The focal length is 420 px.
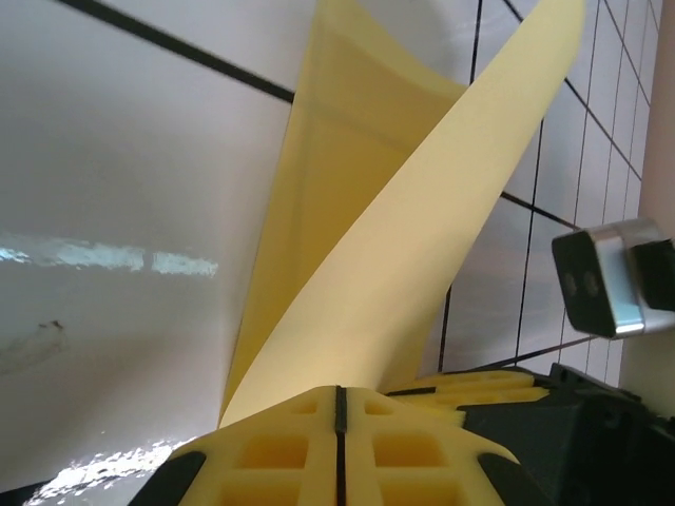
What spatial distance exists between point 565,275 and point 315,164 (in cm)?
11.7

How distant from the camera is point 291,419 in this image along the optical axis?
0.07 m

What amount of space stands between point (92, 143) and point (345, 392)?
74 mm

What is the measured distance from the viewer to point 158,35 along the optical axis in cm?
9.5

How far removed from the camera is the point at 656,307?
0.14 meters

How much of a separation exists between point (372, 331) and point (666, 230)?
0.59 meters

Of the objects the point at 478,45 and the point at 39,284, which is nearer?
the point at 39,284

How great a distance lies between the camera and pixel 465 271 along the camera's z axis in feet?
0.69

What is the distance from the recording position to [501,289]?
247 millimetres

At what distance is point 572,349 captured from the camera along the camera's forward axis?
0.37m

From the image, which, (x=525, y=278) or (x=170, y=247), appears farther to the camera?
(x=525, y=278)

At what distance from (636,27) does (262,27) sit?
20.78 inches

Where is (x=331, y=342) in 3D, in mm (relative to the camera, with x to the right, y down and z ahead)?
(-1, 30, 143)

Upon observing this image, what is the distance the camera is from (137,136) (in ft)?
0.31

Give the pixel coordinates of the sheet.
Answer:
[422,211]

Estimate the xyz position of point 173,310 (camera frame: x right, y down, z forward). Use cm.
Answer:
(-4.0, 1.4, 10.3)

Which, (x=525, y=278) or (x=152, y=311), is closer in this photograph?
(x=152, y=311)

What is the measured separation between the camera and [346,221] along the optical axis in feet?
0.47
